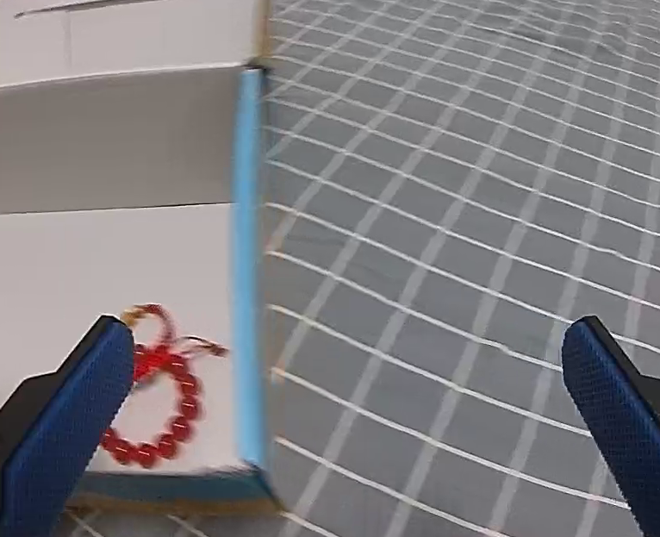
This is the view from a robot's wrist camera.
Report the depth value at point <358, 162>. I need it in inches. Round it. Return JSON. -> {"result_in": 16}
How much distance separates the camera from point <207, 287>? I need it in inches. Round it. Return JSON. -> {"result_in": 14}
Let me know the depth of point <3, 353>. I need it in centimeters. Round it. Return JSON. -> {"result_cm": 31}
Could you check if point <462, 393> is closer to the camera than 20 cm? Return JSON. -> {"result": false}
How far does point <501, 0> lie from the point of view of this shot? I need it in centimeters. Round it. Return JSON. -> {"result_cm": 61}
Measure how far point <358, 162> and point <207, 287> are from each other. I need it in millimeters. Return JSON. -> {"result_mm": 158}
